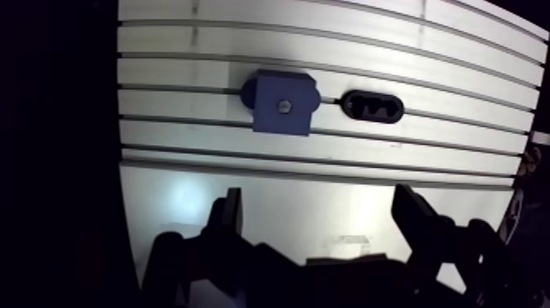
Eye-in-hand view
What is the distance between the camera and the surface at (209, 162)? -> Depth: 50.4cm.
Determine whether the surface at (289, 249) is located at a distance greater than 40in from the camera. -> no
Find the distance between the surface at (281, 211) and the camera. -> Roughly 53.1cm.
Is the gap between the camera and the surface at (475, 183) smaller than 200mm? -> no
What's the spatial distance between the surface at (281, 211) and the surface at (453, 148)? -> Straight line: 33.9cm.
